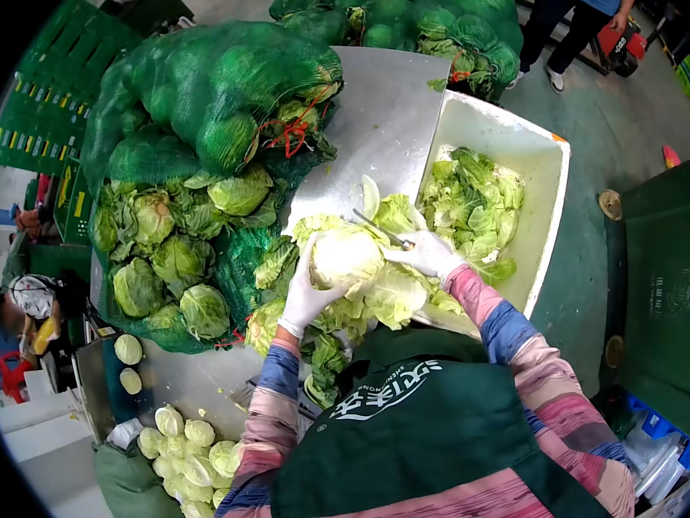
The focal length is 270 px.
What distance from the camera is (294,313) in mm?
413

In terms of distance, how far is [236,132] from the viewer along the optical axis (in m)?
0.412

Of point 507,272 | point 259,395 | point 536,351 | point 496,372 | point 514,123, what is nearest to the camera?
point 496,372

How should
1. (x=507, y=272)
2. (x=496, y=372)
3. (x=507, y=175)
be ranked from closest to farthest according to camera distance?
(x=496, y=372), (x=507, y=272), (x=507, y=175)

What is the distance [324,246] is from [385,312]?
19.7cm

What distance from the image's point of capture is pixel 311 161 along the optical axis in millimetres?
606

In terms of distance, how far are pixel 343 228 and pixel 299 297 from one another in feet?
0.476

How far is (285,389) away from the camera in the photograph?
1.197ft

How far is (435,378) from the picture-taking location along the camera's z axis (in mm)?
239

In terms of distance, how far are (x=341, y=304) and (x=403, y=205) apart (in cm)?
23.6

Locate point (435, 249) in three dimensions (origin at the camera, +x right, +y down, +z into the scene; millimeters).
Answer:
(148, -17, 414)

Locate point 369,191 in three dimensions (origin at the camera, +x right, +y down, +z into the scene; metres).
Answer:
(0.050, -0.140, 0.539)

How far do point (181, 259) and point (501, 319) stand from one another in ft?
2.207

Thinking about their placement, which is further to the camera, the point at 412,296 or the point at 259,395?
the point at 412,296

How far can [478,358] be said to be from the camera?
411 millimetres

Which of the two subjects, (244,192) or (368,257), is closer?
(368,257)

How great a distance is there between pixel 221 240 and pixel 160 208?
20.0cm

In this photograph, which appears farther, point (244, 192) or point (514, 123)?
point (514, 123)

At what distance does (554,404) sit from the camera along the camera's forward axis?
0.183m

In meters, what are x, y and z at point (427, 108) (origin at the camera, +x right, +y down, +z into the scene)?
(0.196, -0.374, 0.553)

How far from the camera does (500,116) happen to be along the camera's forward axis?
60.3 centimetres

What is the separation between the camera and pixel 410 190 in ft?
1.821

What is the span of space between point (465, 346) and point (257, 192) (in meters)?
0.537
